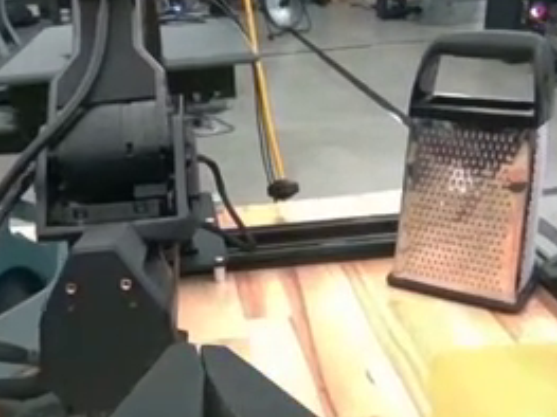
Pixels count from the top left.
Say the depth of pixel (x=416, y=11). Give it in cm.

672.4 cm

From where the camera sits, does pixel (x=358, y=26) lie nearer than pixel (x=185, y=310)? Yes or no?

no

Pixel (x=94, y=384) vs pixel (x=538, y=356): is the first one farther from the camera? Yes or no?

no

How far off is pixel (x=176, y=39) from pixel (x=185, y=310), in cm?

81.5 cm

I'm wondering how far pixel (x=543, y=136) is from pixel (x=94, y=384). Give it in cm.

49.6 cm

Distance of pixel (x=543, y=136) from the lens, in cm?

65.4 cm

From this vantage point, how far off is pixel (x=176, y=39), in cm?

137.2 cm

